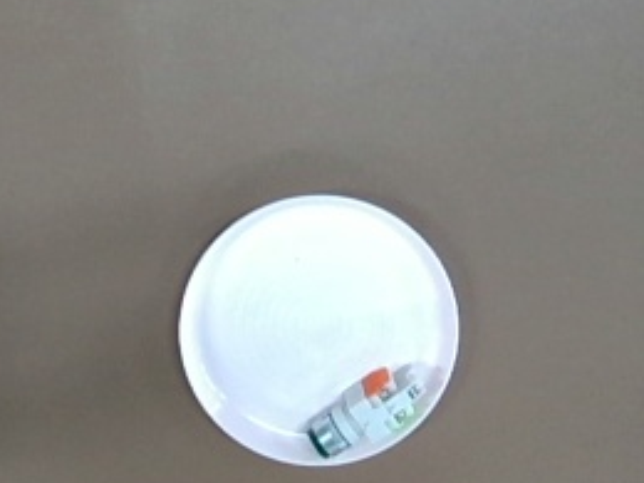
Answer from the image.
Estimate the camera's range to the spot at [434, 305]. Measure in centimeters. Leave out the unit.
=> 64.9
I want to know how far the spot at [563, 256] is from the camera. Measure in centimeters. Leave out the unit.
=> 65.1
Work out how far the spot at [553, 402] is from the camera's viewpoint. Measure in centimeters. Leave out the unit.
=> 66.8
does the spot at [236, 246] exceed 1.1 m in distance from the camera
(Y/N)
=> N
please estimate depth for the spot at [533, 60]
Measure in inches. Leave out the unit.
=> 24.7
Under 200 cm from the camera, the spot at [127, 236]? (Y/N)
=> Y
